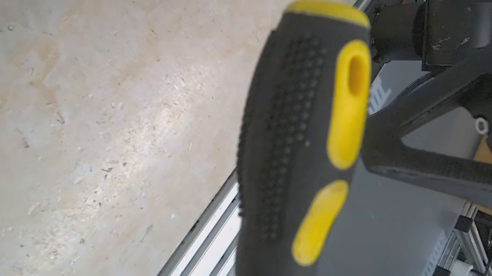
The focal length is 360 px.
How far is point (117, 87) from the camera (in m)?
0.272
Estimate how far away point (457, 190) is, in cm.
11.5
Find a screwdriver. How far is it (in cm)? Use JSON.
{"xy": [305, 109], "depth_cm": 6.5}
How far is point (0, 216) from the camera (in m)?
0.237
